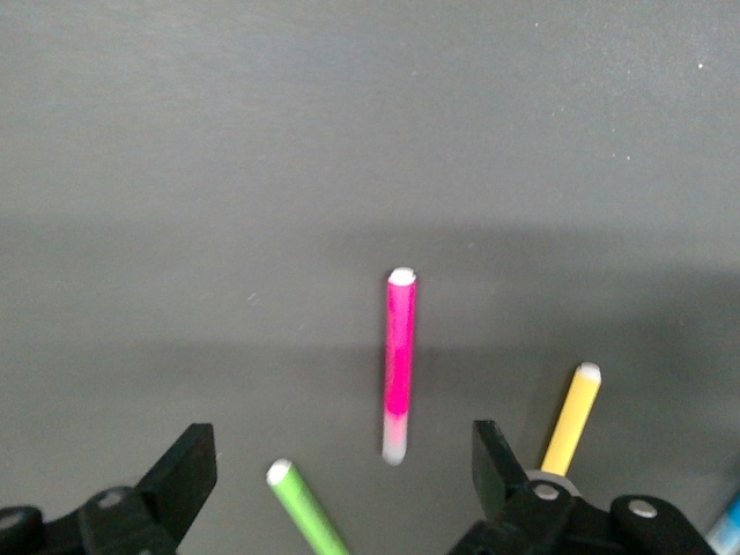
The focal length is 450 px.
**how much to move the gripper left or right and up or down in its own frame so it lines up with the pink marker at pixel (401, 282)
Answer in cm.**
Right 2.7 centimeters, then up 5.3 centimeters.

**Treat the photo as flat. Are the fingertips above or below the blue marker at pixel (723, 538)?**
Above.

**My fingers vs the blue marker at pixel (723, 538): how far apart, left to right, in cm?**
Right 28.2 centimeters.

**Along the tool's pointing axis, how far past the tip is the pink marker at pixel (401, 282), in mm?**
Approximately 107 millimeters.

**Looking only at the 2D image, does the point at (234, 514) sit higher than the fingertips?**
No.

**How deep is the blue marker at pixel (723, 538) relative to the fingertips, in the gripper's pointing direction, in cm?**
Approximately 17.1 centimeters.

